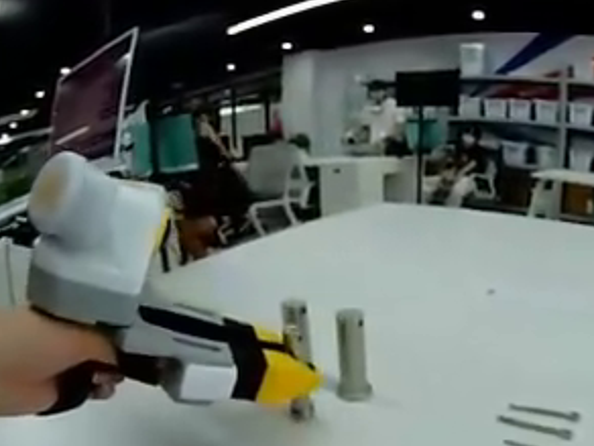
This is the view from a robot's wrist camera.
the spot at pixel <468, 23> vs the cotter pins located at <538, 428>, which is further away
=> spot at pixel <468, 23>
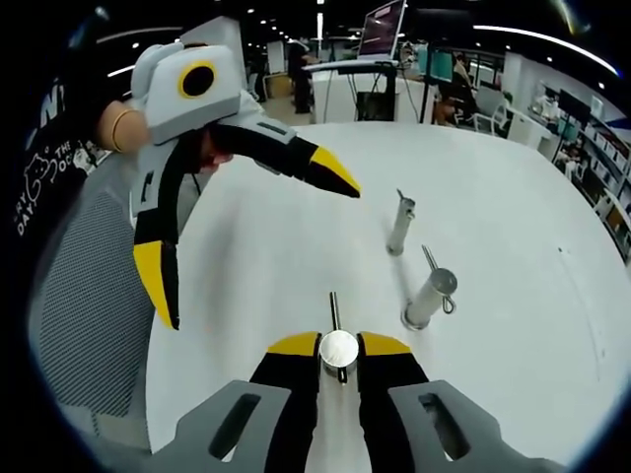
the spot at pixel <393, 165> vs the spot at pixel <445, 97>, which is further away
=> spot at pixel <445, 97>
